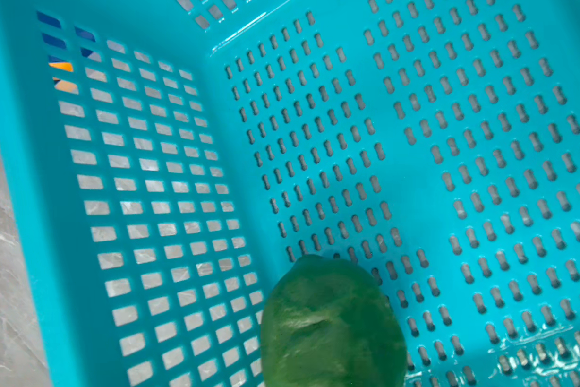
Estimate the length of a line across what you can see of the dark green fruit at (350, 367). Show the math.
Real size ≈ 6.4 cm
Endpoints: (259, 349), (404, 378)
Size in the image = √((404 - 259)² + (378 - 349)²) = 148 px
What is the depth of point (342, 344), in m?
0.128
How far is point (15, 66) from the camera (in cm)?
12.2
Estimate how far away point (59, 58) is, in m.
0.137
